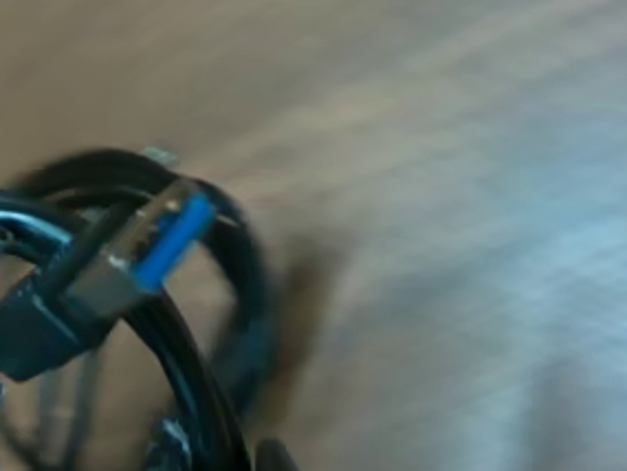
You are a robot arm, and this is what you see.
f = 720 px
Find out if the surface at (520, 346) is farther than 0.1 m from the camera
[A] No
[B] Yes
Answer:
B
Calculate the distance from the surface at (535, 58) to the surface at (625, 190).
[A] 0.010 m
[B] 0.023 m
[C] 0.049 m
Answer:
C
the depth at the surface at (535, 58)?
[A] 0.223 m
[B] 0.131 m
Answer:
A
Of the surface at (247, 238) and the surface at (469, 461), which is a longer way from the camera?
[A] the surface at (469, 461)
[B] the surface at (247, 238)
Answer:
B
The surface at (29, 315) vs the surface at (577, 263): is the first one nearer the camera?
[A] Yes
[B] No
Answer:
A
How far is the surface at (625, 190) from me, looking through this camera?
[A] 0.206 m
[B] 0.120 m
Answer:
A
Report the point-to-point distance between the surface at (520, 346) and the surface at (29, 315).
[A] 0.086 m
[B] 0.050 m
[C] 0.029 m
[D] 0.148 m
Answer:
D
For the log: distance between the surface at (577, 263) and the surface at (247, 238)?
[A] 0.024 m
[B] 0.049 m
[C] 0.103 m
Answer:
C
